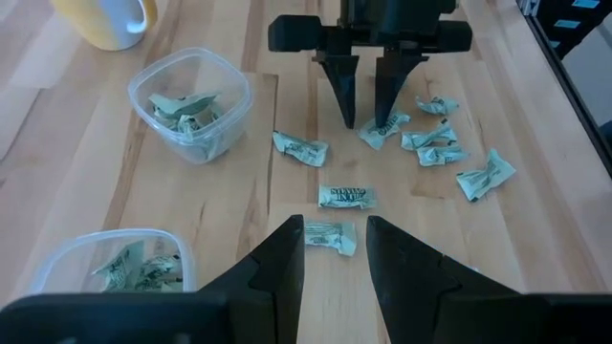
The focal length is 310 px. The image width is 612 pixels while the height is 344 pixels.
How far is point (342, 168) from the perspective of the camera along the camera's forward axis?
0.296 m

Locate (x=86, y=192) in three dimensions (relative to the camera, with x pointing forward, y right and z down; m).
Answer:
(0.256, -0.185, 0.015)

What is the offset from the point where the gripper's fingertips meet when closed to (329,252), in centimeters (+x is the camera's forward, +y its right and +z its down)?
(14.6, 0.7, 4.5)

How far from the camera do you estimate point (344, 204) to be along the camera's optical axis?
26.9 cm

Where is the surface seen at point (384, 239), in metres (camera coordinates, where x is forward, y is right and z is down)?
(0.086, 0.021, 0.018)

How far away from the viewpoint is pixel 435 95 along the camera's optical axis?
1.180 feet

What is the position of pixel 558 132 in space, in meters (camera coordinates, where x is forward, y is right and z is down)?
(0.353, 0.288, -0.049)

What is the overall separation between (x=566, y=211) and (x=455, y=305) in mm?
337

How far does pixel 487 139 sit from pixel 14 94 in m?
0.479

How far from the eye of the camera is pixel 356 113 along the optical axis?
33.2cm

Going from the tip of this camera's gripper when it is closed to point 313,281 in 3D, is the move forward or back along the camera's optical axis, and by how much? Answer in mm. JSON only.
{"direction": "forward", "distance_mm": 134}

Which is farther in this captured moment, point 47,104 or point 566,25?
point 566,25

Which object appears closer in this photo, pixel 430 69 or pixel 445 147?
pixel 445 147

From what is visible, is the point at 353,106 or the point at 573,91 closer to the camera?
the point at 353,106

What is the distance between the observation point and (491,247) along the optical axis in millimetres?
275

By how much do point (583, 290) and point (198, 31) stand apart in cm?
46.8

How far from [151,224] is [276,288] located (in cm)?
22.6

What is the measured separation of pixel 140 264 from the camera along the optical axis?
204 millimetres

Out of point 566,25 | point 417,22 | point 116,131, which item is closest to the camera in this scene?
point 417,22

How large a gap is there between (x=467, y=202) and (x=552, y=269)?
3.52 inches

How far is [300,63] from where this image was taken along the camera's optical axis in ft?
1.176

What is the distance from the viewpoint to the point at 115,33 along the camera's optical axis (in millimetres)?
312

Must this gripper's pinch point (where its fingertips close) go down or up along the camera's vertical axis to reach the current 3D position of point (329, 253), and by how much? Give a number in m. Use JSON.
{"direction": "down", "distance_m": 0.046}

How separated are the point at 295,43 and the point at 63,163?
0.225 metres

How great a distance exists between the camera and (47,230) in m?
0.238

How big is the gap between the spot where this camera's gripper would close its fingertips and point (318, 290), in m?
0.149

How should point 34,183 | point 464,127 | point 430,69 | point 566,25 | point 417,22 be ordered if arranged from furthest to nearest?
point 566,25
point 430,69
point 464,127
point 34,183
point 417,22
